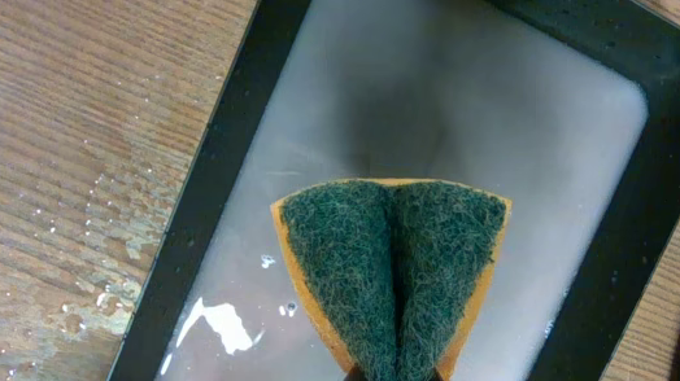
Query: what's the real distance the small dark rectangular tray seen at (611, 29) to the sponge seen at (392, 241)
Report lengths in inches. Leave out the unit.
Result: 6
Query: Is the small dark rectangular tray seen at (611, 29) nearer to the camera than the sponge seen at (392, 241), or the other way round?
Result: sponge
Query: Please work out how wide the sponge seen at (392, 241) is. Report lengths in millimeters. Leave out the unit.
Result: 44
